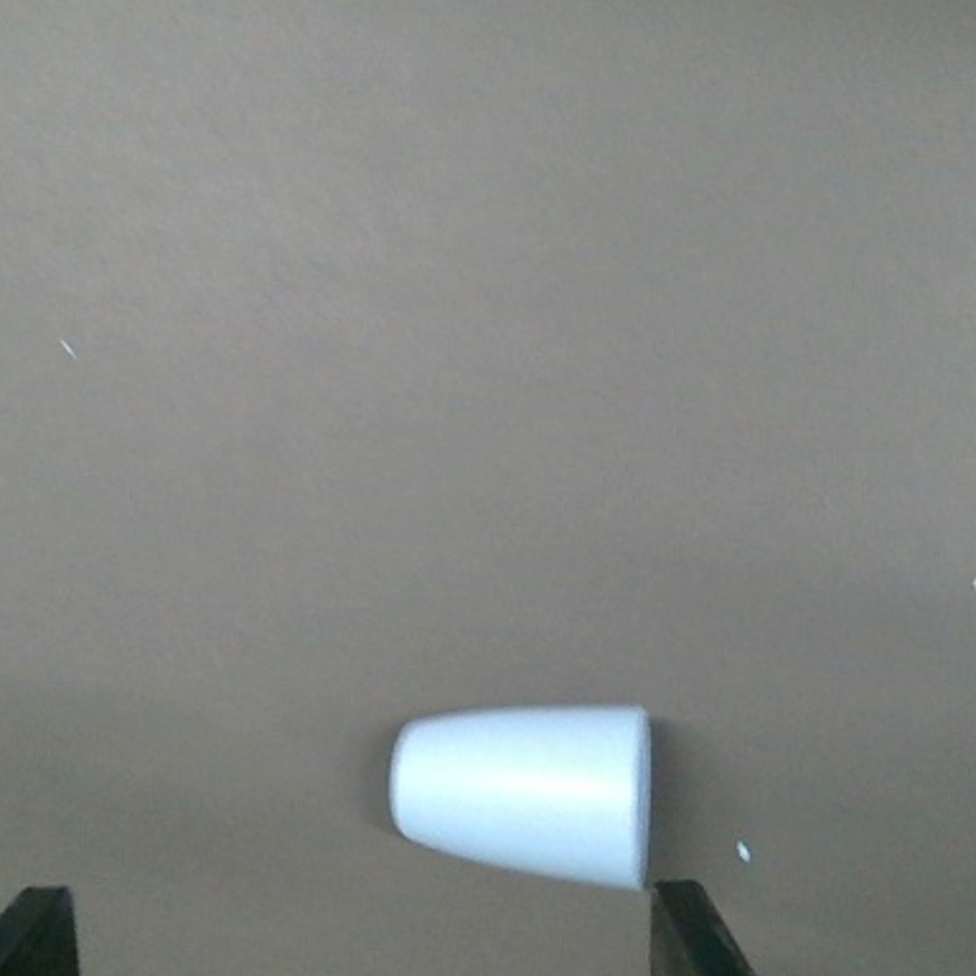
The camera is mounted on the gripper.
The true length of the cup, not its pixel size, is 111mm.
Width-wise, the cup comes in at 68mm.
